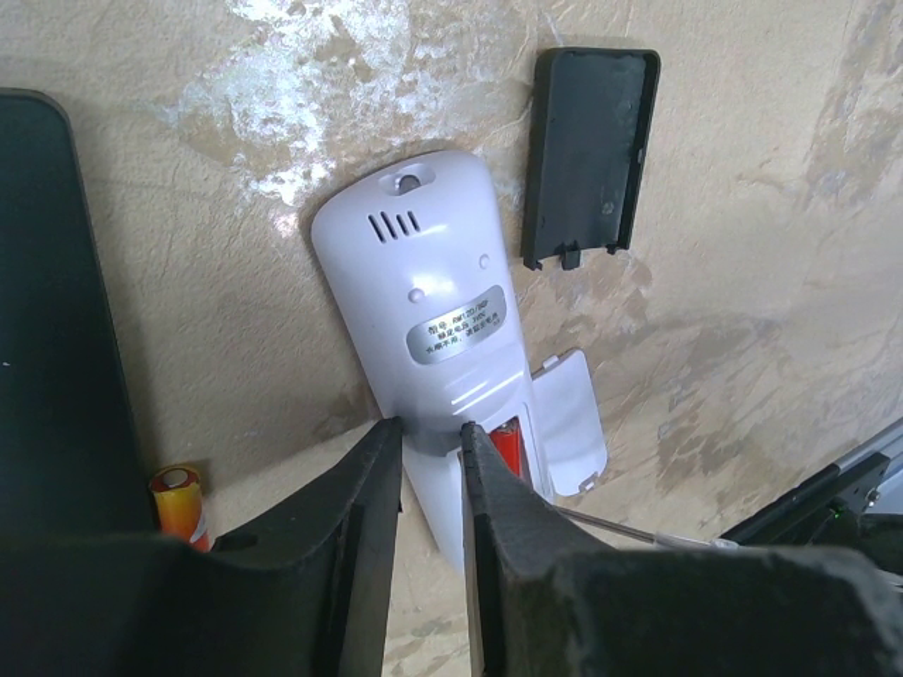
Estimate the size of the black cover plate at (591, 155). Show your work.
Physical span ≈ 5.4 cm
Edge pixels: (581, 250), (599, 48)
Span in the image = √((599 − 581)² + (250 − 48)²) = 203 px
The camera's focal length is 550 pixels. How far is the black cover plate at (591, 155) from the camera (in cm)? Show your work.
Depth = focal length × physical span ÷ span in the image = 550 × 5.4 ÷ 203 = 14.6 cm
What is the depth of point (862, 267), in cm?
29.1
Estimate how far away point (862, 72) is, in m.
0.21
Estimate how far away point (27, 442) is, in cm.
10.0
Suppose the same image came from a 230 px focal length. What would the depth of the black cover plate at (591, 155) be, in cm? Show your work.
Depth = focal length × physical span ÷ span in the image = 230 × 5.4 ÷ 203 = 6.1 cm
